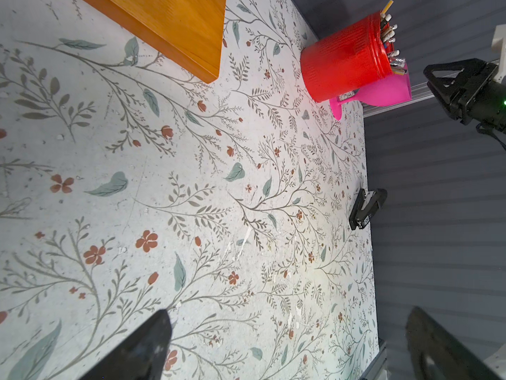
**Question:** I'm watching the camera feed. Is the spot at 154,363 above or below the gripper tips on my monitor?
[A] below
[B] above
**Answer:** A

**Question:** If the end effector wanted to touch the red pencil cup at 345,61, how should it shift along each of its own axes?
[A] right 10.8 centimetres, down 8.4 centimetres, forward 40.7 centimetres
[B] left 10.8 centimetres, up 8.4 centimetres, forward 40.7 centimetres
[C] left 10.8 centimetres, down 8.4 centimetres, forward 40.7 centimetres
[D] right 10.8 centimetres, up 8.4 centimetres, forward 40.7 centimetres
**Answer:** D

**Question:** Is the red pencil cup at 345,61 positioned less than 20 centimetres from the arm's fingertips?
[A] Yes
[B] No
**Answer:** B

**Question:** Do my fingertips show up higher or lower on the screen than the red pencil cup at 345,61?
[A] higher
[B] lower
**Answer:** B

